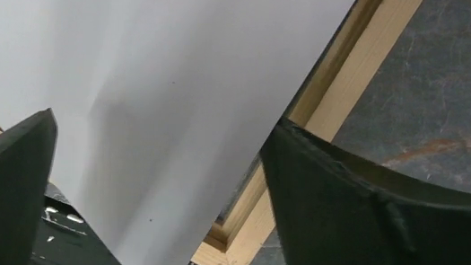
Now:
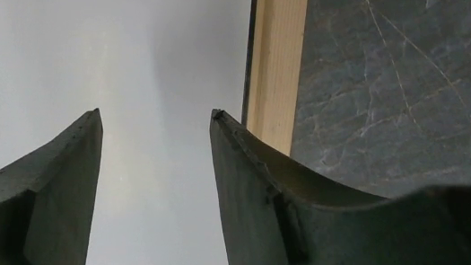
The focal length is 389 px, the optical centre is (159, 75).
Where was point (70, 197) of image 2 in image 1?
on the gripper
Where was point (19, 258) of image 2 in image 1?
on the gripper
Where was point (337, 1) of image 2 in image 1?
out of view
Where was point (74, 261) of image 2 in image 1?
on the gripper
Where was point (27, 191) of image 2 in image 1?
on the gripper
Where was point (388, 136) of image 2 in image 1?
out of view
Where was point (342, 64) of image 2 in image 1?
out of view
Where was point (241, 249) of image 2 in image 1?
on the gripper
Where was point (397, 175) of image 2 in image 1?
out of view
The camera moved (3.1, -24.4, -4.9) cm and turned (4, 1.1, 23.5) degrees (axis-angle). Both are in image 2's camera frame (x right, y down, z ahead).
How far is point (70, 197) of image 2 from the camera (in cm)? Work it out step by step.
In image 1: it moves with the camera, so can't triangulate
Estimated depth ≈ 9.5 cm
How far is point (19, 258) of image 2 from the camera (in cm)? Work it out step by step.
In image 1: it moves with the camera, so can't triangulate
Estimated depth ≈ 6.2 cm
